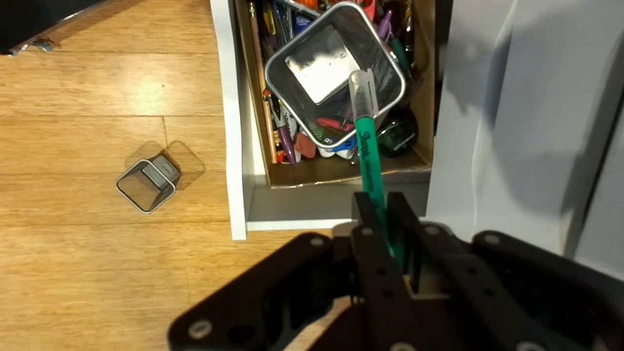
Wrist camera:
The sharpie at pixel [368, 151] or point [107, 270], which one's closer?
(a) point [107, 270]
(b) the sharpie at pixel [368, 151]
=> b
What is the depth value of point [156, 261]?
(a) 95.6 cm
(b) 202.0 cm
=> a
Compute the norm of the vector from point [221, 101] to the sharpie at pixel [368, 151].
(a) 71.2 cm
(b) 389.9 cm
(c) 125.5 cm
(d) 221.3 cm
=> a
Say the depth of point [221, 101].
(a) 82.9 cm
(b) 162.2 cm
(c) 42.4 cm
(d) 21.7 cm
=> a
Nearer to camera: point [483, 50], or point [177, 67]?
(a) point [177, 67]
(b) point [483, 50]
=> b
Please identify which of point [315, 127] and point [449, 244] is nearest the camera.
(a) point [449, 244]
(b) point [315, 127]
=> a
